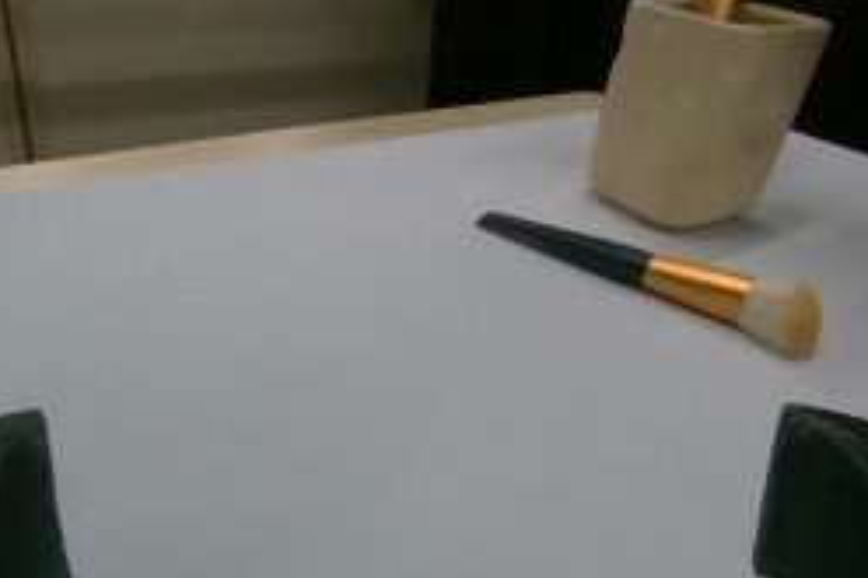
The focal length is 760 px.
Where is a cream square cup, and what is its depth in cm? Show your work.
Pixel: (712, 78)
Edge pixels: (670, 225), (727, 23)
Apparent span = sqrt((727 - 670)^2 + (225 - 23)^2) = 210 px
Real span: about 10.1 cm
Depth = focal length * real span / apparent span = 760 * 10.1 / 210 = 36.6 cm
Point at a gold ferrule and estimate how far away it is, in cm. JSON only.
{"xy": [712, 292], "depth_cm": 34.0}
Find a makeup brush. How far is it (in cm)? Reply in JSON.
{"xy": [771, 310], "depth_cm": 32.2}
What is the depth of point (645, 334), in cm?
33.1
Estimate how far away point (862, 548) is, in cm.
7.7
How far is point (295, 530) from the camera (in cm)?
22.5
